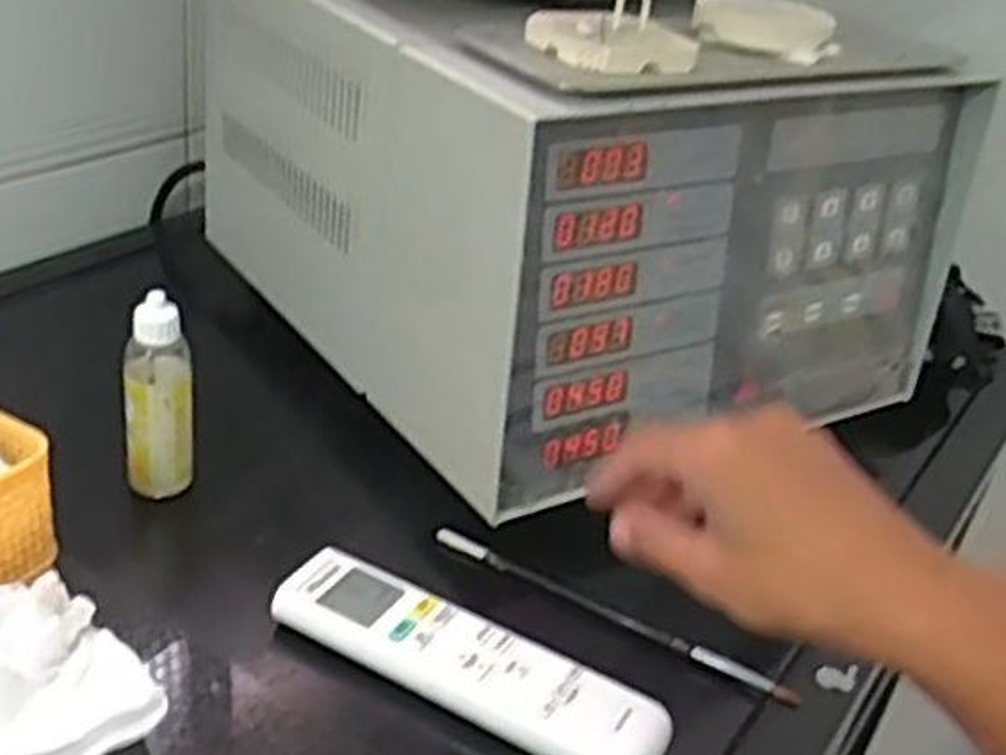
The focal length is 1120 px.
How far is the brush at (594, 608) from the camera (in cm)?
54.2
